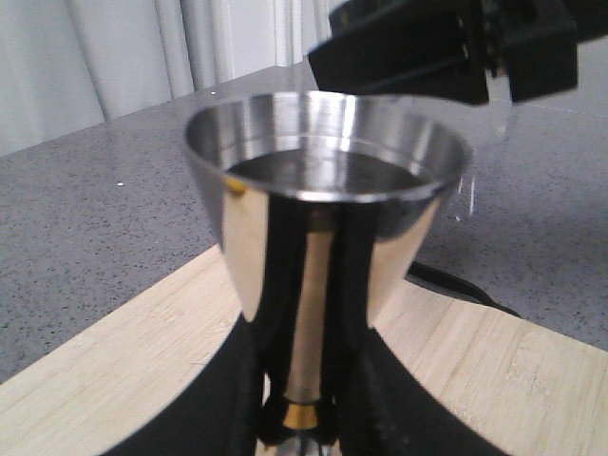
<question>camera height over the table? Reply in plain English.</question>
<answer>The camera is at 0.210 metres.</answer>
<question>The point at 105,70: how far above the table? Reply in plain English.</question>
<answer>It's 0.057 metres up.</answer>
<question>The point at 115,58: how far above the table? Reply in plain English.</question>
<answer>It's 0.069 metres up.</answer>
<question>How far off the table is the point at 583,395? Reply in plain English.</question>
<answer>Its height is 0.020 metres.</answer>
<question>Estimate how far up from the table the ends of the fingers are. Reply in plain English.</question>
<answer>The drop is 0.122 metres.</answer>
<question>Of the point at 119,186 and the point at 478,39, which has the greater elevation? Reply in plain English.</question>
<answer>The point at 478,39 is higher.</answer>
